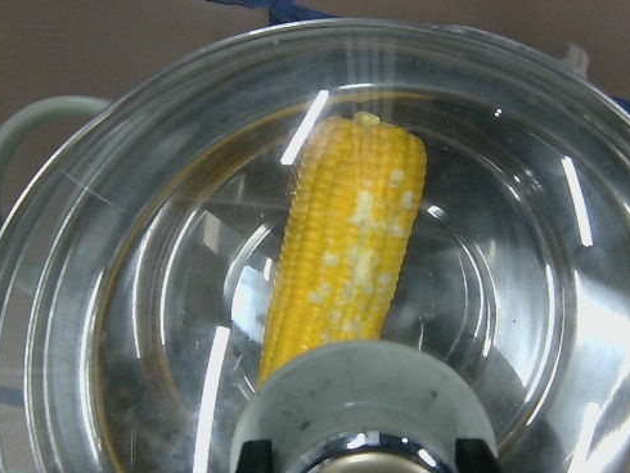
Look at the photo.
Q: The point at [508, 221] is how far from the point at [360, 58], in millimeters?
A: 119
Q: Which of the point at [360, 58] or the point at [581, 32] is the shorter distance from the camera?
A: point at [360, 58]
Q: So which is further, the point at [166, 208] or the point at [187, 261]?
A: point at [187, 261]
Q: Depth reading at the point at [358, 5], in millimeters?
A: 309
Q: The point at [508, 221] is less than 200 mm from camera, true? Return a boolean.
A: false
